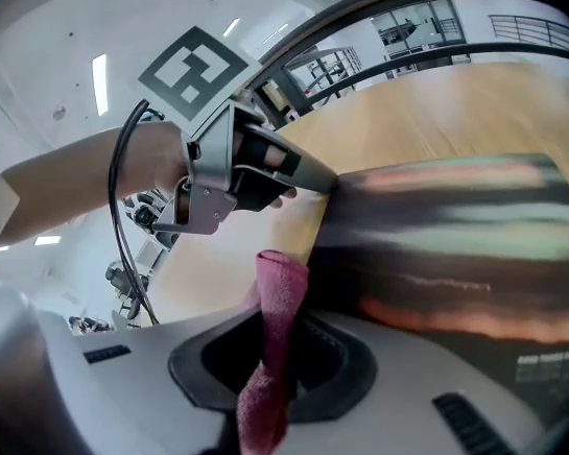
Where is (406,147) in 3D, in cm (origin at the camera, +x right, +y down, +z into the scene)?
(13.8, -8.9, 14.0)

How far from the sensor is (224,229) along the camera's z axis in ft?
0.94

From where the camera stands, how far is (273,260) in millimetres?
101

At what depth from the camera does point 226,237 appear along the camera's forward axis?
0.27 m

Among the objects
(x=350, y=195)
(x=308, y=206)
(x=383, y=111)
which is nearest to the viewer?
(x=350, y=195)

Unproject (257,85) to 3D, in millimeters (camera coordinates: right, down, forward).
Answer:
(-104, -592, 510)

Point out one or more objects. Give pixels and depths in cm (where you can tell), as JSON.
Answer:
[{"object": "magenta terry cloth", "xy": [279, 278], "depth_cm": 9.5}, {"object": "light wooden desk", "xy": [428, 111]}]

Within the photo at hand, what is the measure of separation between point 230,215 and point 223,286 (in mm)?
163

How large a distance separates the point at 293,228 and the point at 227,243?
130 mm

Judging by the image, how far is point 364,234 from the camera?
120 mm

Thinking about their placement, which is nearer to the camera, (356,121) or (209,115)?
(209,115)

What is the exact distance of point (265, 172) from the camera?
0.12m

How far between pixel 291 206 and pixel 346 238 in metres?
0.09

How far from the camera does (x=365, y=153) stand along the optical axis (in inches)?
6.92

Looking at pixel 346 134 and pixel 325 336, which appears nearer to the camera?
pixel 325 336

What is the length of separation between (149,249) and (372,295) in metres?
5.18

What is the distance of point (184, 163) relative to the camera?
0.343ft

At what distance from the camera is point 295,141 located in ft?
1.14
